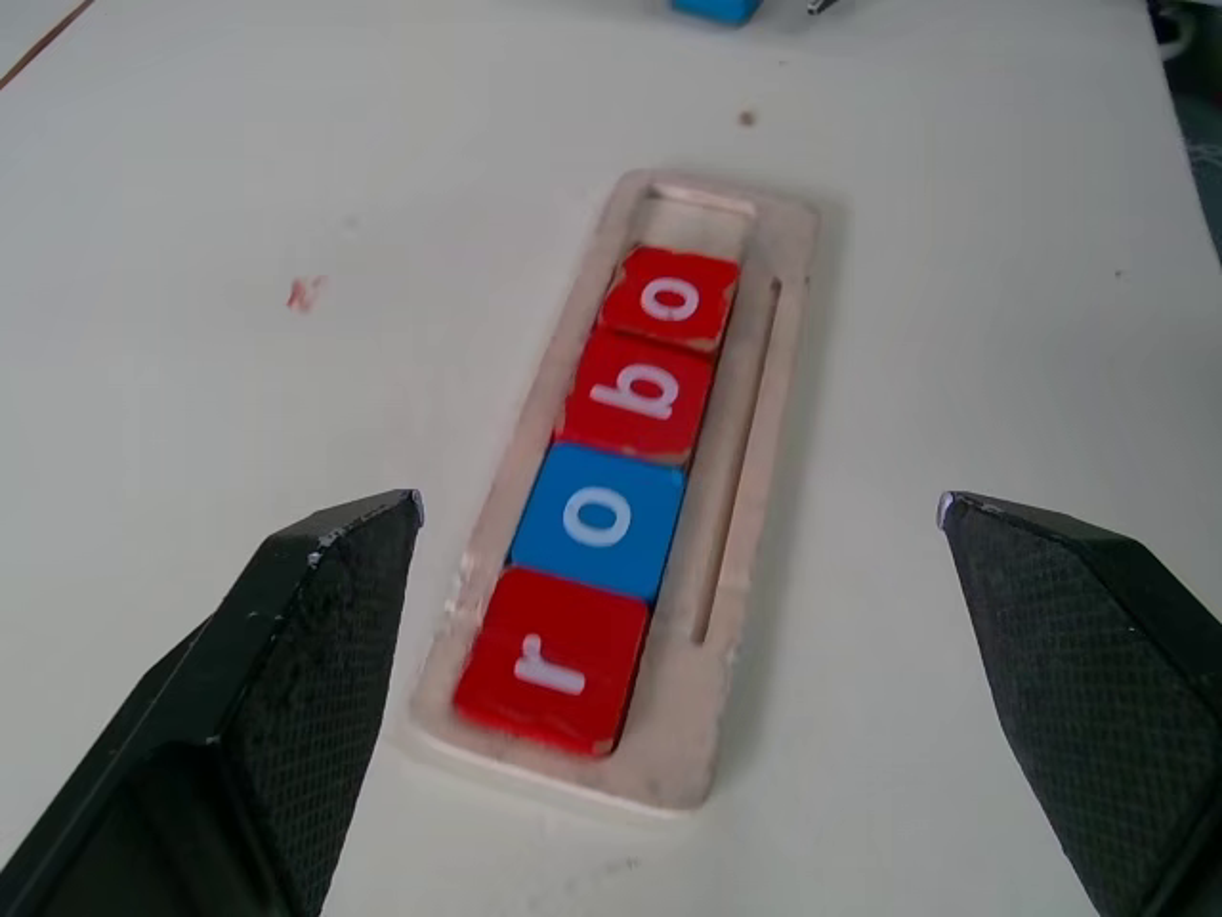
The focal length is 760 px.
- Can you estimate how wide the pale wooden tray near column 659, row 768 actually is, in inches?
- 2.3 inches
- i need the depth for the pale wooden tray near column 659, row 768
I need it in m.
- Estimated at 0.139 meters.
